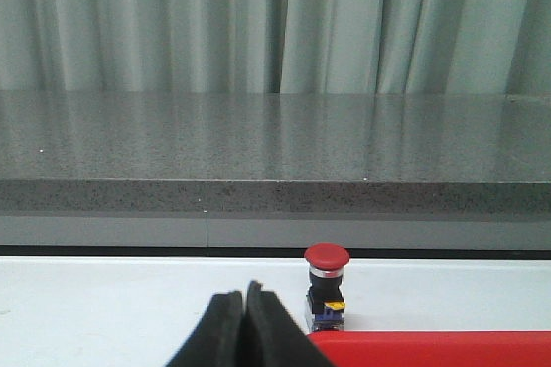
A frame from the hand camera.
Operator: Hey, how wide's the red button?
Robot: 3.8 centimetres
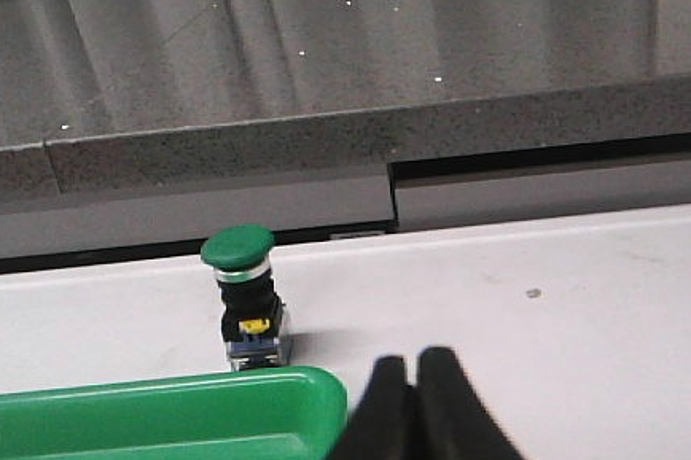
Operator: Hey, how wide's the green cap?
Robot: 3.5 centimetres
